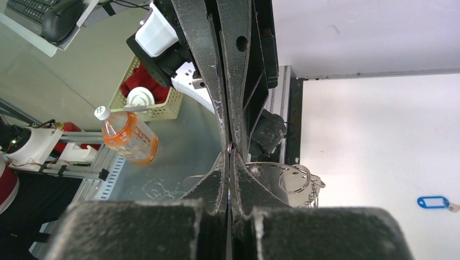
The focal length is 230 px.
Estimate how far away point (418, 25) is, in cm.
54.6
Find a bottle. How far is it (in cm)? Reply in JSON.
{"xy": [129, 138], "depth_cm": 56.5}
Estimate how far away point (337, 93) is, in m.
0.63
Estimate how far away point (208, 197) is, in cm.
7.9
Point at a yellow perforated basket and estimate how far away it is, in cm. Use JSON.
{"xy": [163, 111], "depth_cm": 70.0}
